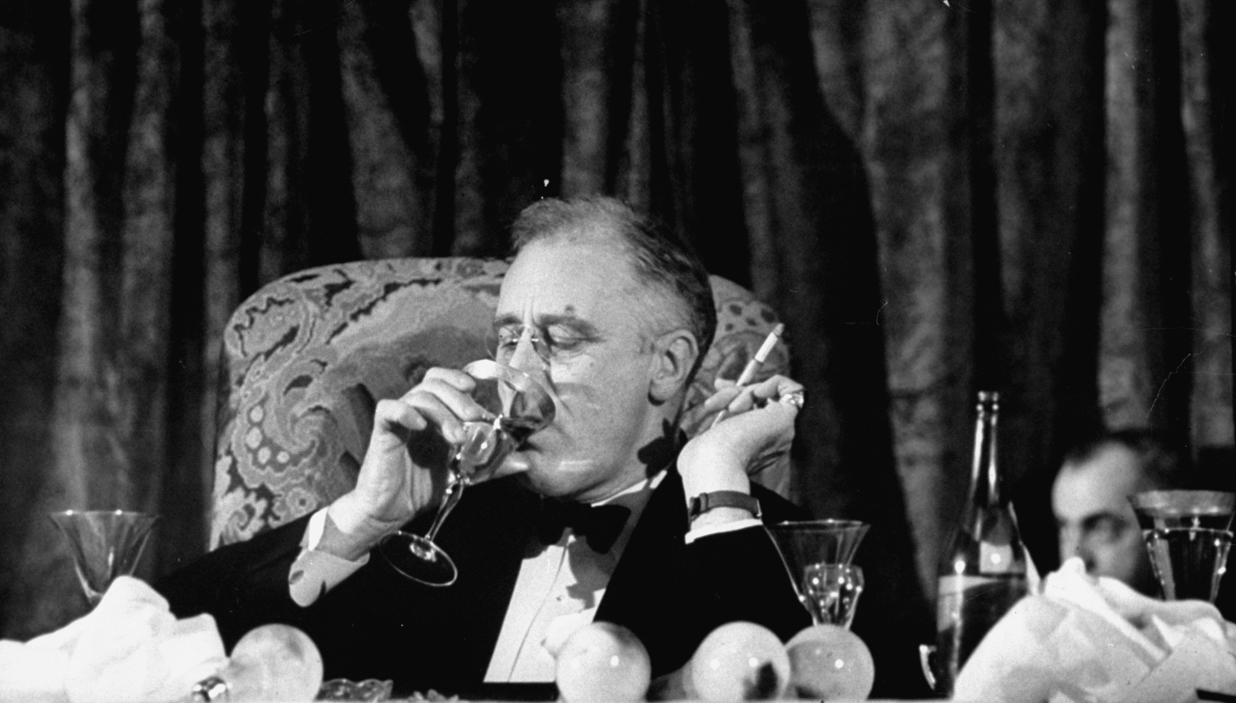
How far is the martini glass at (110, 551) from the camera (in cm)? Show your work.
Edge pixels: (50, 517), (157, 517)
Physical size ~ 8.6 cm
Size in the image = 157 - 50 = 107 px
Focal length ~ 3660 px
Distance = focal length * physical size / size in the image = 3660 * 8.6 / 107 = 294.2 cm
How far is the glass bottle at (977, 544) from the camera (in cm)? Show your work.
Edge pixels: (979, 391), (960, 671)
Physical size ~ 22.1 cm
Size in the image = sqrt((979 - 960)**2 + (671 - 391)**2) = 281 px
Distance = focal length * physical size / size in the image = 3660 * 22.1 / 281 = 287.9 cm
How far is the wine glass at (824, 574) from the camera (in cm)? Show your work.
Edge pixels: (820, 519), (820, 624)
Physical size ~ 8.3 cm
Size in the image = 624 - 519 = 105 px
Distance = focal length * physical size / size in the image = 3660 * 8.3 / 105 = 289.3 cm
